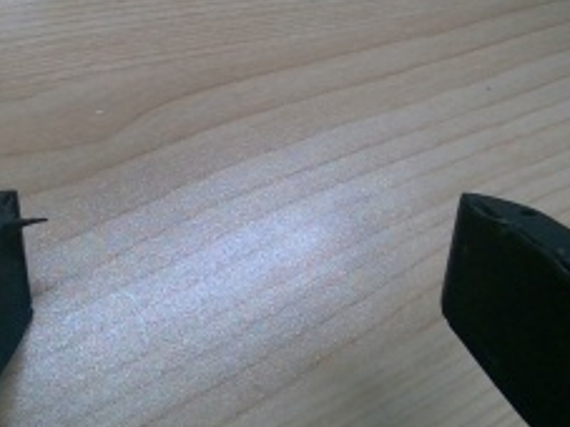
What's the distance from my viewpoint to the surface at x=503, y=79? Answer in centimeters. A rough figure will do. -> 19 centimeters
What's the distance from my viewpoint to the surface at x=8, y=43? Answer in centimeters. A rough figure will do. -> 13 centimeters
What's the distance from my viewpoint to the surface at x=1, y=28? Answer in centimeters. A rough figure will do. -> 13 centimeters
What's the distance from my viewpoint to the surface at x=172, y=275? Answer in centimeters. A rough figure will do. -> 11 centimeters
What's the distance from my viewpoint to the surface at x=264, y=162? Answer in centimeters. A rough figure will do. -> 14 centimeters
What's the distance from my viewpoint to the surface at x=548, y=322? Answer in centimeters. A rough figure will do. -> 8 centimeters
